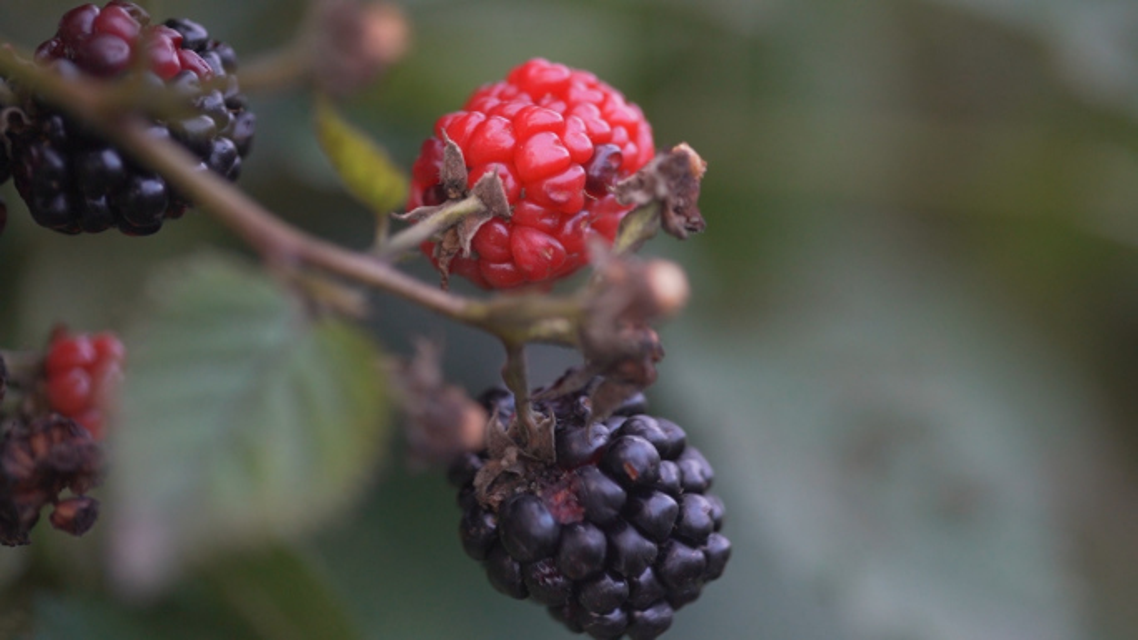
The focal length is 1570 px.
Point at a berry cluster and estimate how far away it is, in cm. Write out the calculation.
Position in the image: (539, 170)
Opposite edges: (468, 276), (598, 80)
Size in pixels = √((598 - 468)² + (276 - 80)²) = 235 px
Physical size ≈ 1.9 cm
Distance = focal length · physical size / size in pixels = 1570 · 1.9 / 235 = 12.7 cm
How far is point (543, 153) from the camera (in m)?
0.13
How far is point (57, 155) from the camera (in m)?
0.11
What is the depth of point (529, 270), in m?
0.13
